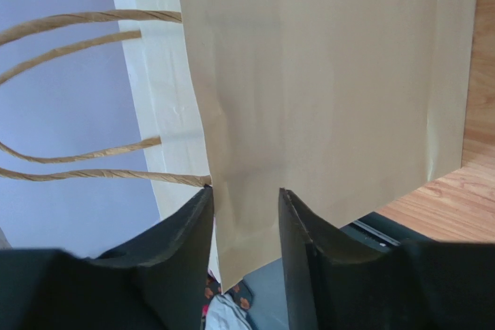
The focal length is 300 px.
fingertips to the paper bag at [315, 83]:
86 millimeters
